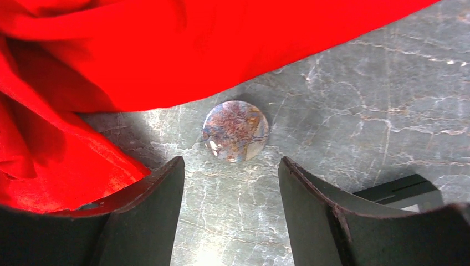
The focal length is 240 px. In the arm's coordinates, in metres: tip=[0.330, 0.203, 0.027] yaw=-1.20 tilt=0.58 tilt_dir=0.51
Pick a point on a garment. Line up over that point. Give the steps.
Garment: pixel (100, 55)
Where the gripper would land: (233, 151)
Error right in the image ≈ -0.079 m
Error up in the image ≈ 0.062 m
Image right, in the arm's axes = (cos(yaw), sin(yaw)) = (cos(-1.20), sin(-1.20)) = (0.362, -0.932)
Image up, in the arm's axes = (-sin(yaw), cos(yaw)) = (0.932, 0.362)
Move = error right * image right + error up * image up = -0.079 * (0.362, -0.932) + 0.062 * (0.932, 0.362) = (0.029, 0.096) m
Goal = tip + move = (0.330, 0.203) + (0.029, 0.096) = (0.359, 0.299) m
Distance to move = sqrt(0.029^2 + 0.096^2) = 0.100 m
Already lined up (within 0.02 m)? 0.100 >= 0.02, so no
